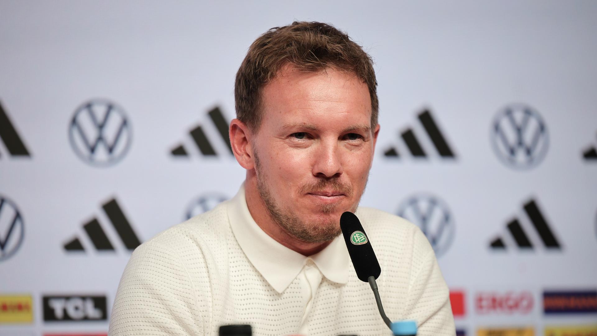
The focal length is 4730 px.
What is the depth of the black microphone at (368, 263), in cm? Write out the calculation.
Edge pixels: (345, 211), (390, 327)
Real size across the view ≈ 13.9 cm
Apparent size = √((390 − 345)² + (327 − 211)²) = 124 px
Distance from the camera = focal length × real size ÷ apparent size = 4730 × 13.9 ÷ 124 = 530.2 cm
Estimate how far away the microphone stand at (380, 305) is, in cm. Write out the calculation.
Edge pixels: (370, 276), (389, 328)
Real size across the view ≈ 6.2 cm
Apparent size = √((389 − 370)² + (328 − 276)²) = 55 px
Distance from the camera = focal length × real size ÷ apparent size = 4730 × 6.2 ÷ 55 = 533.2 cm
